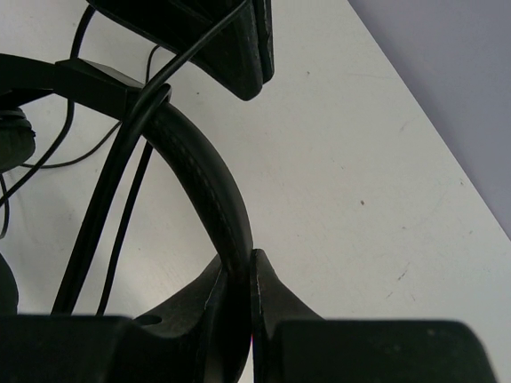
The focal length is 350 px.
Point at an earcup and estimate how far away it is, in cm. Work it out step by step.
Pixel: (3, 135)
Edge pixels: (3, 111), (3, 171)
Size in pixels = 171 - 111 = 60 px
Actual size ~ 2.1 cm
Distance from the camera = focal length * actual size / size in pixels = 350 * 2.1 / 60 = 12.2 cm
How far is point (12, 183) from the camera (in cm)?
34.1
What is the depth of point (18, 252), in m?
0.326
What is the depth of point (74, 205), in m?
0.354
